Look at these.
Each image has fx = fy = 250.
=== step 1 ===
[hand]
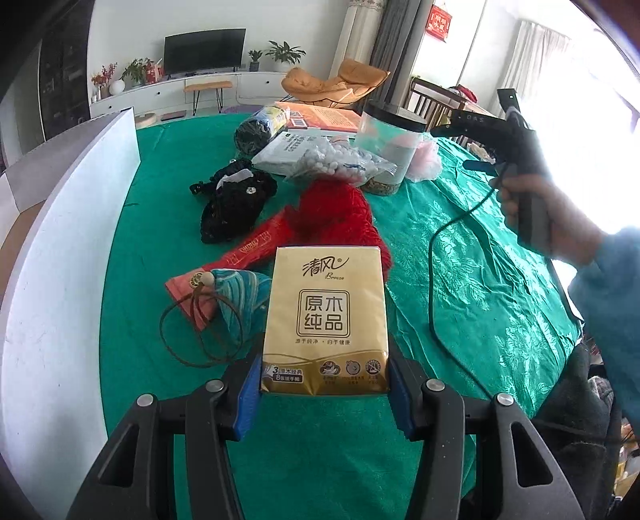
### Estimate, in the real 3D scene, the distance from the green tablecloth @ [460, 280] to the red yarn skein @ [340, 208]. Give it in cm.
about 16.3 cm

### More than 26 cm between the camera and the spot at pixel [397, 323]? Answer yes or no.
no

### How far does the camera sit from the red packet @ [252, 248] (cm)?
about 18.6 cm

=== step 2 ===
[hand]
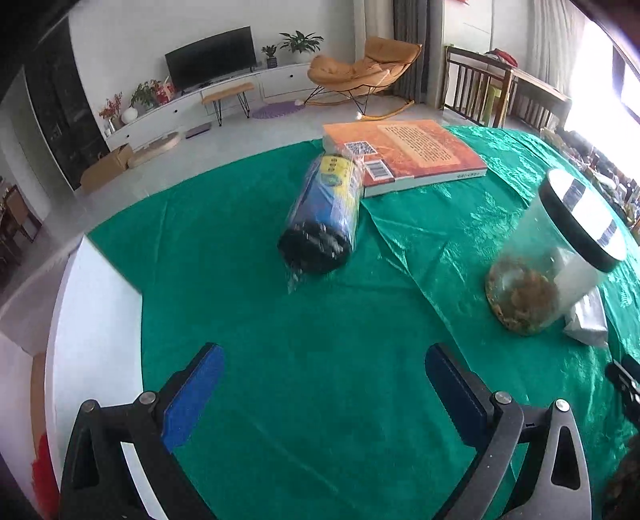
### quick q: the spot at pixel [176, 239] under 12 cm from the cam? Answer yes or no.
no

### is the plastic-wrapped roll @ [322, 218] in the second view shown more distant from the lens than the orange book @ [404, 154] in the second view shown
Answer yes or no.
no

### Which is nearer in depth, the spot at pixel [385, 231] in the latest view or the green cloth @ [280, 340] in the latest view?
the green cloth @ [280, 340] in the latest view

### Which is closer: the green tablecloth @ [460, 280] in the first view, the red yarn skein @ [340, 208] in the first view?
the red yarn skein

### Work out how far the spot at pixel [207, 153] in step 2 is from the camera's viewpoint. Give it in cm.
about 151.9 cm

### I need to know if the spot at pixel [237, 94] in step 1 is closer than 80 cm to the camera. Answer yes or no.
no

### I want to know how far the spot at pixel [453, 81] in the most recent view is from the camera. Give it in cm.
about 147.6 cm

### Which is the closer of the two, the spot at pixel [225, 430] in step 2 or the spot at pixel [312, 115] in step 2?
the spot at pixel [225, 430] in step 2

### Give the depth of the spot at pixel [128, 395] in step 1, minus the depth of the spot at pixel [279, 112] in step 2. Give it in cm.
-169.2 cm

